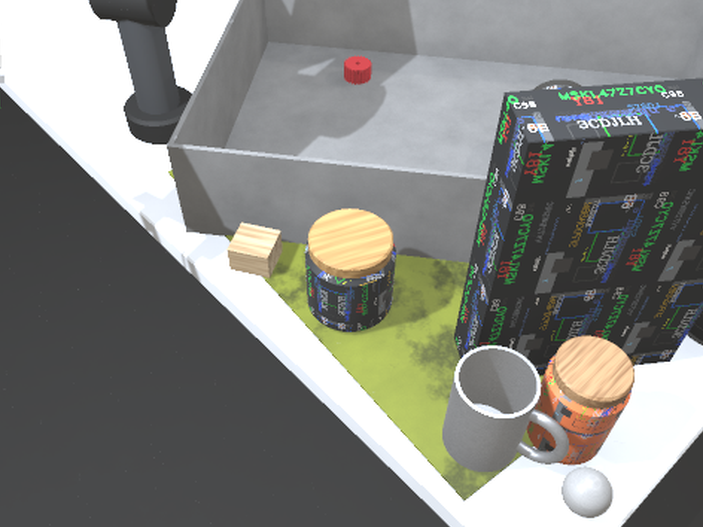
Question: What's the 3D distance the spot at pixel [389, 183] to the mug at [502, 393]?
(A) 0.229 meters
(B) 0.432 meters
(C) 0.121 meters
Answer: (A)

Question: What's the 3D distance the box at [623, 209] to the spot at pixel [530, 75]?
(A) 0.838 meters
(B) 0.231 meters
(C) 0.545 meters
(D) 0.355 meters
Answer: (C)

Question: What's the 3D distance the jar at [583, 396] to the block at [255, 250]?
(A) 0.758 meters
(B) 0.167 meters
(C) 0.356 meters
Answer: (C)

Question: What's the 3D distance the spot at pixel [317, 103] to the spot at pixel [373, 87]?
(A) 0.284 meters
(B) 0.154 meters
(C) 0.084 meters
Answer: (C)

